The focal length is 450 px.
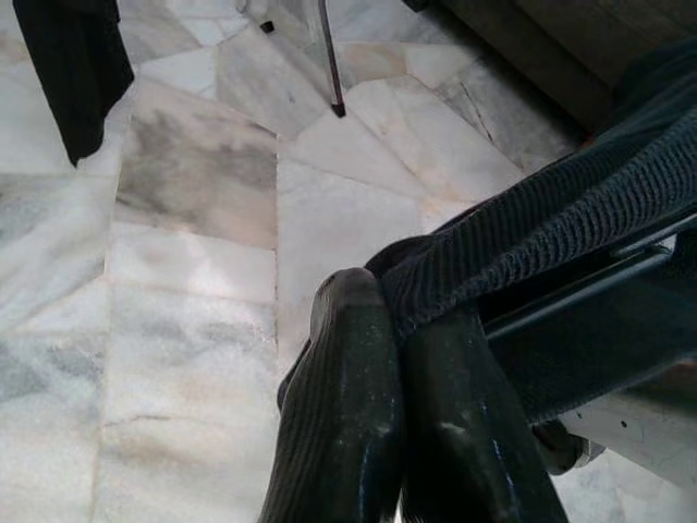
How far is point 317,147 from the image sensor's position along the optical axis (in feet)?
3.24

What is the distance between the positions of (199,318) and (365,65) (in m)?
0.77

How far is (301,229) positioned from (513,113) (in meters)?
0.72

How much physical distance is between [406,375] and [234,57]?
44.41 inches

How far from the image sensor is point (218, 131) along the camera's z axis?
94.1 cm

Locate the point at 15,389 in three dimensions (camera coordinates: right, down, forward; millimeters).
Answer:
(-515, 196, 667)

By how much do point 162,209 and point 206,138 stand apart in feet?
0.62

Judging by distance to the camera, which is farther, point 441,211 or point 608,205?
point 441,211

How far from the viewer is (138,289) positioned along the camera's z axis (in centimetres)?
77.1

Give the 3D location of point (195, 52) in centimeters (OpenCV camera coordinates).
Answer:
(-36.6, -48.0, 101.3)

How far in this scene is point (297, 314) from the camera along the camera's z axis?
82.8 cm

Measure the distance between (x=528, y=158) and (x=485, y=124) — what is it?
0.475 feet

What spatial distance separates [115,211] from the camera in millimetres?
820

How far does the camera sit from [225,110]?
0.97 meters

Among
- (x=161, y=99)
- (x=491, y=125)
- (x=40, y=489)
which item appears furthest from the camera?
(x=491, y=125)

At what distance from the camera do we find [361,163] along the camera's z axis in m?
1.00

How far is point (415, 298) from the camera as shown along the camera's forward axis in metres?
0.07

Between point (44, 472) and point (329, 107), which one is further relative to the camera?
point (329, 107)

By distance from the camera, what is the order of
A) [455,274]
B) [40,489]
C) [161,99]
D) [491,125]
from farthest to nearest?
1. [491,125]
2. [161,99]
3. [40,489]
4. [455,274]

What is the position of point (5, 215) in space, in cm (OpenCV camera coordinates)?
(-61.5, -8.0, 77.4)

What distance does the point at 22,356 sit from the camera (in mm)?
686

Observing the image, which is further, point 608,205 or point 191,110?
point 191,110

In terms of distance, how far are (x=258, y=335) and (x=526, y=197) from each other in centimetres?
76.0
